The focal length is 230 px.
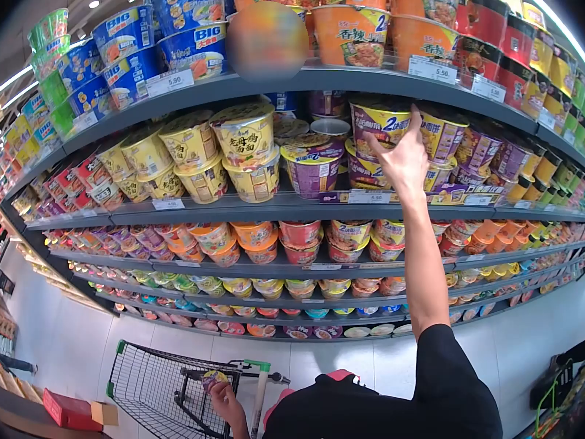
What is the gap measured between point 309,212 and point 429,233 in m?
0.301

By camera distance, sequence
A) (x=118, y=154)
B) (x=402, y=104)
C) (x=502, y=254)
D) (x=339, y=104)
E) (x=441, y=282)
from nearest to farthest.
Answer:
(x=441, y=282)
(x=402, y=104)
(x=118, y=154)
(x=339, y=104)
(x=502, y=254)

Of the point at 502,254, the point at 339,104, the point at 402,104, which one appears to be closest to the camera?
the point at 402,104

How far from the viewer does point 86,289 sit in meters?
1.240

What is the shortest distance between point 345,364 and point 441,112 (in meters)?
1.507

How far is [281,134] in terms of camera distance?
557mm

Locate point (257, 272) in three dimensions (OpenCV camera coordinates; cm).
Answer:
(-12.0, 18.1, 74.7)

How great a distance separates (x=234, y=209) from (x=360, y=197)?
0.316 metres

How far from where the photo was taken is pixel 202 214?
585 mm

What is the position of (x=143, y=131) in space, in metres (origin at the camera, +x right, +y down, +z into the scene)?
(-0.389, -0.236, 0.465)

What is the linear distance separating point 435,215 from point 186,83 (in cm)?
67.5

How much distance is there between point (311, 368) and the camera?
4.220 ft

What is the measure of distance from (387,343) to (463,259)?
0.900m

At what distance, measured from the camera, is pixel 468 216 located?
53.6 cm

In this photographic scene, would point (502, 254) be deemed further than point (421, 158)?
Yes

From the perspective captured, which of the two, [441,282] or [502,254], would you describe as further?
[502,254]

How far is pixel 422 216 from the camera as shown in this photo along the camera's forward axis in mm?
343

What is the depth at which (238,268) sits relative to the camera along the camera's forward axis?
740 millimetres

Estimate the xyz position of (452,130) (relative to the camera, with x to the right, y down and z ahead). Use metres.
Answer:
(0.321, -0.183, 0.346)

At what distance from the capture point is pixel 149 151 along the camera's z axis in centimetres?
43.3

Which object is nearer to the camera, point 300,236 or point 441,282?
point 441,282

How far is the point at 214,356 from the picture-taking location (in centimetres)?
135.6

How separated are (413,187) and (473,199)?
0.305m
